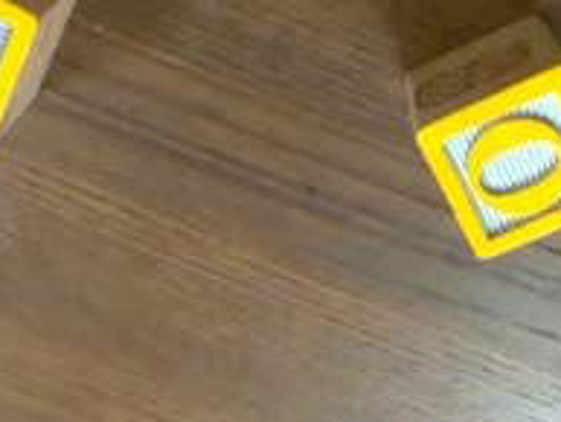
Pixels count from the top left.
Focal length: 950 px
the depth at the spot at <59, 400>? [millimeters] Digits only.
240
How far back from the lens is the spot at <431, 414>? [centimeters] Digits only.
23.4
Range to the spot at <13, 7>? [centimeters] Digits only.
16.2
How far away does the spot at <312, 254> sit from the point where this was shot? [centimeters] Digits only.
21.6
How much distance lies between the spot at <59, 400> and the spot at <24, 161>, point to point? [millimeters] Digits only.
64
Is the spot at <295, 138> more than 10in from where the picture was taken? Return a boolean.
False
